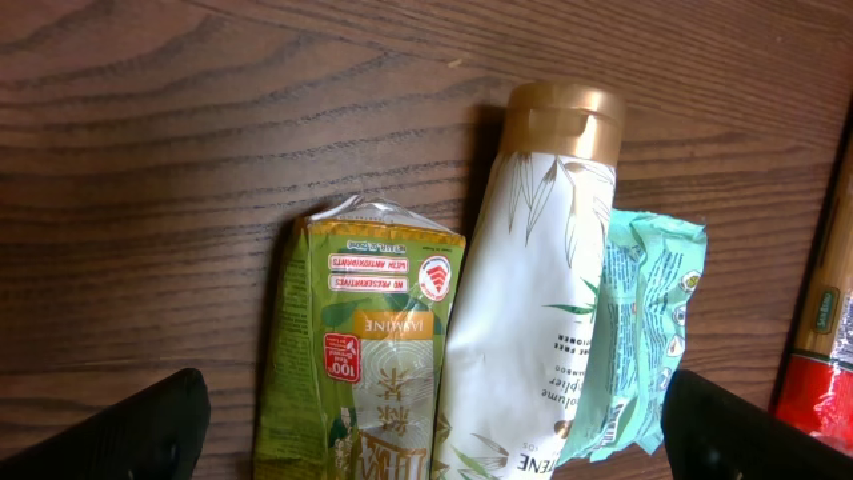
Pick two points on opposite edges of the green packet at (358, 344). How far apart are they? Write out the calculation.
Actual size: about 5.9 cm
Edges: (269, 331), (442, 358)
Apparent size = sqrt((442 - 269)^2 + (358 - 331)^2) = 175 px
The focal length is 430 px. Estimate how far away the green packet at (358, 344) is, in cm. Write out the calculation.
Distance from the camera = focal length * actual size / apparent size = 430 * 5.9 / 175 = 14.5 cm
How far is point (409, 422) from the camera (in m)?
0.134
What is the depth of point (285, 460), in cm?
15.3
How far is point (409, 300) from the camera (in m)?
0.135
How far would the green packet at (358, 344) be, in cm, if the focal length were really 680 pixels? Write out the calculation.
Distance from the camera = focal length * actual size / apparent size = 680 * 5.9 / 175 = 22.9 cm
